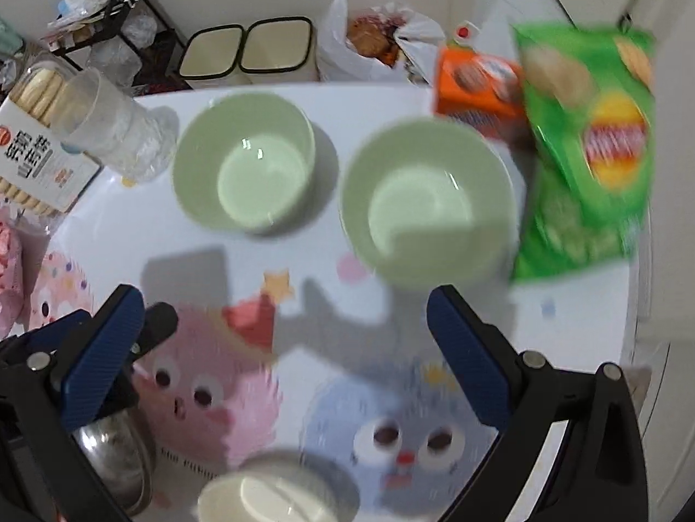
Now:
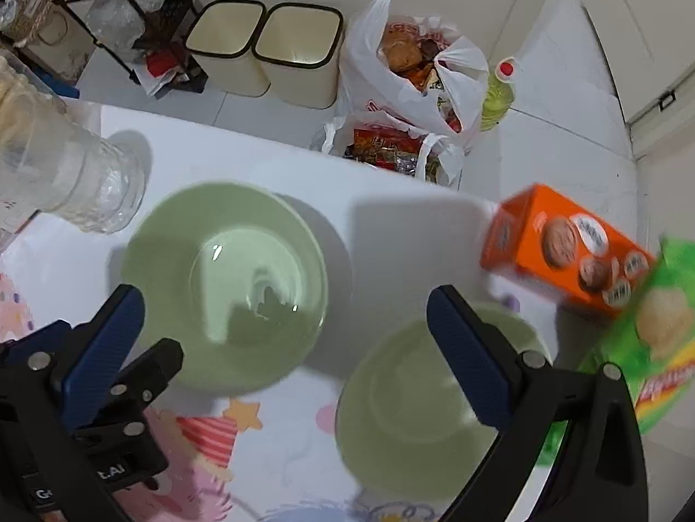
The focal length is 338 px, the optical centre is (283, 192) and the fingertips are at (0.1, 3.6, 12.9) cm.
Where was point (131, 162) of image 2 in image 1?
[165, 123]
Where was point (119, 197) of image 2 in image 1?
[157, 148]
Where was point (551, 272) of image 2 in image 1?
[471, 98]
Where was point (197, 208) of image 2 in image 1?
[220, 122]
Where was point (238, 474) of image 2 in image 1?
[282, 354]
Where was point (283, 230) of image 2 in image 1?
[284, 127]
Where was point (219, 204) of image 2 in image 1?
[237, 116]
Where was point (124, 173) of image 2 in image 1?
[160, 132]
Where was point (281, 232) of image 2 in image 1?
[282, 132]
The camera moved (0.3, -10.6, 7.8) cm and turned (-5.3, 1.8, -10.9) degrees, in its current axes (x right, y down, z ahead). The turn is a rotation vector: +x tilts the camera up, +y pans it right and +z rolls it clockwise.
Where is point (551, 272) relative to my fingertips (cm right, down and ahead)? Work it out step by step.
In image 1: (471, 98)
Lens distortion: too large to triangulate
Depth ≈ 13.0 cm
Right of the camera ≈ 13.8 cm
Down from the camera ≈ 4.1 cm
From the fingertips = (right, down, depth) - fingertips = (13.8, 4.1, 13.0) - (0.1, 3.6, 12.9) = (13.7, 0.5, 0.1) cm
Between the fingers? no
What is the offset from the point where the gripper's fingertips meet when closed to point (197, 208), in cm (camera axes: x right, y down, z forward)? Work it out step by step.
In image 1: (220, 122)
Lens distortion: small
With the camera's turn undone = (220, 122) rotated by (5.3, -1.8, 10.9) degrees = (225, 76)
Disparity in y = 76 - 208 = -132 px
Pixels from centre = 76 - 192 = -116 px
Depth = (focal length × move down - pixels from centre × move ahead) / disparity = (338 × (-10.6) - (-116) × 7.8) / (-132) = (-3582.8 - (-904.8)) / (-132) = -2678 / (-132) = 20.3 cm
Right of the camera = (x - centre x) × depth / focal length = (197 - 283) × 20.3 / 338 = -5.2 cm
Down from the camera = (y - centre y) × depth / focal length = (208 - 192) × 20.3 / 338 = 1.0 cm
From the fingertips = (right, down, depth) - fingertips = (-5.2, 1.0, 20.3) - (0.1, 3.6, 12.9) = (-5.3, -2.6, 7.4) cm
Between the fingers? no
